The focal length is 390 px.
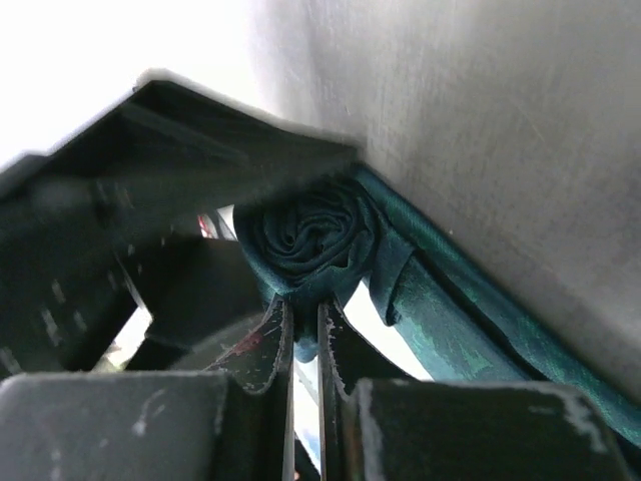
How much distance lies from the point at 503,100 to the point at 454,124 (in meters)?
0.015

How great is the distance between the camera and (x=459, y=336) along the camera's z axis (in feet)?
0.394

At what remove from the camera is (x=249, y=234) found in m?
0.152

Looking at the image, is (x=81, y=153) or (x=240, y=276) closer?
(x=81, y=153)

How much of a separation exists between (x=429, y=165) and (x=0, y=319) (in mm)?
125

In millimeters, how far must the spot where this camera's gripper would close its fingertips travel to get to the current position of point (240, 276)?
40

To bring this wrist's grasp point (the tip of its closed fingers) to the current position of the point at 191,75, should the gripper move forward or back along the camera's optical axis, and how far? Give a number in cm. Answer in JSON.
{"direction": "forward", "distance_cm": 14.5}

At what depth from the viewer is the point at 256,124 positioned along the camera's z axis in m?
0.138

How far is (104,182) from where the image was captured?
0.342ft

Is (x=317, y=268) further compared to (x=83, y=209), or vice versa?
(x=317, y=268)

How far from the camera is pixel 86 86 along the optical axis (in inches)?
27.21

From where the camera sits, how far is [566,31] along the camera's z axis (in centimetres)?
6.5

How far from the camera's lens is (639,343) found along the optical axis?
0.257ft

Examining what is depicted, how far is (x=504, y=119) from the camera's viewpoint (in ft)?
0.272

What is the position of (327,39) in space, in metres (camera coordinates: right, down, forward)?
(0.002, -0.066, 0.126)

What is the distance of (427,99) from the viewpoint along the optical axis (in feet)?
0.327

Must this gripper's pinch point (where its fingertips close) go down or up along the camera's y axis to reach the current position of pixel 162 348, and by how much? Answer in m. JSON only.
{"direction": "down", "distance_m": 0.020}

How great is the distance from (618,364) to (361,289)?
0.113 m

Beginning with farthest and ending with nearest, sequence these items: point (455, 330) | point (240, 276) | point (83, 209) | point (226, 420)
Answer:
point (240, 276) → point (455, 330) → point (83, 209) → point (226, 420)

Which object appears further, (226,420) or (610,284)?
(610,284)

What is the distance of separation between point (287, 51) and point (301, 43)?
14mm

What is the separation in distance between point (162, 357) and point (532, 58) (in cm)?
14.7

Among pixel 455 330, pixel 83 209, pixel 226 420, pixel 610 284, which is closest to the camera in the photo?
pixel 226 420

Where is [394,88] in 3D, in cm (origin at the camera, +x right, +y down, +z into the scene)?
(2.1, -4.3, 10.9)

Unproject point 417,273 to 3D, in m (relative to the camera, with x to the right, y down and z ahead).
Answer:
(0.031, 0.009, 0.127)

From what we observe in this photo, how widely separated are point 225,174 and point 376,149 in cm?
4.9

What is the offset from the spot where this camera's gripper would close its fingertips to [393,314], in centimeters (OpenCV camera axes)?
(3.2, 0.7, 0.3)
